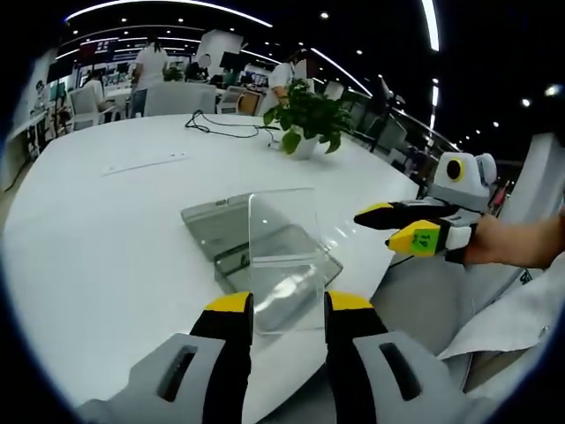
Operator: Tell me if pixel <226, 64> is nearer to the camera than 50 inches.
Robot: no
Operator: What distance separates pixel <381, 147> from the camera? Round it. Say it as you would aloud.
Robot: one hundred eighty-seven inches
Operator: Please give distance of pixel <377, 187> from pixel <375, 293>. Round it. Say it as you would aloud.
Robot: twenty-four inches
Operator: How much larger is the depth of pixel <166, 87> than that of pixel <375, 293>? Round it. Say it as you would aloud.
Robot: sixteen inches
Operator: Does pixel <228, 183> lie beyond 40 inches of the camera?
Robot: no
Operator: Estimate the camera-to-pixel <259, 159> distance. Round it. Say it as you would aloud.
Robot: twenty-four inches
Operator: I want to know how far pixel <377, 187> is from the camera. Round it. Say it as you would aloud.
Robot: thirty-two inches
